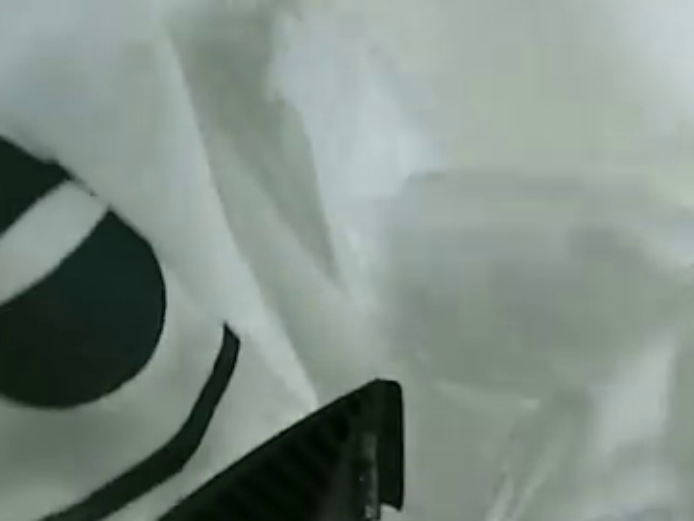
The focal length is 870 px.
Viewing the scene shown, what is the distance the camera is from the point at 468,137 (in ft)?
0.558

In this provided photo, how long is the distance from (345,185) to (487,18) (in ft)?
0.139

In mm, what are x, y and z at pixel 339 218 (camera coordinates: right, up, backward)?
(-1, 8, -157)

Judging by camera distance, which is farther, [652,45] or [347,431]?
[652,45]

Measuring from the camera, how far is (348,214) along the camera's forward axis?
15.8 centimetres

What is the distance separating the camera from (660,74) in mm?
164

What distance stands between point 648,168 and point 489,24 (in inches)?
1.67

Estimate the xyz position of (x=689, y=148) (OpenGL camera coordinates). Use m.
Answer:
(0.067, 0.022, -0.167)

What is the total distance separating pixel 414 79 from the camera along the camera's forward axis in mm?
169

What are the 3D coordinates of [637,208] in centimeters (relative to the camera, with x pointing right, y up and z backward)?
(5.7, 1.0, -16.9)

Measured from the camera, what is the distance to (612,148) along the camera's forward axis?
0.169 m

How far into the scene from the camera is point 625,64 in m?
0.164

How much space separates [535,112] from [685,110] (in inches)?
1.14

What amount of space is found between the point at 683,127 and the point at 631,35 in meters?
0.021

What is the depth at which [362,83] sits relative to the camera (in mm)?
167

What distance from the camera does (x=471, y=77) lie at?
16.8 centimetres

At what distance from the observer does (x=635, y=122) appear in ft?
0.548

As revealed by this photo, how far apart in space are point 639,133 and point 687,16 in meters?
0.023

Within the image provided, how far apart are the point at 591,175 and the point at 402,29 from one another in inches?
1.84
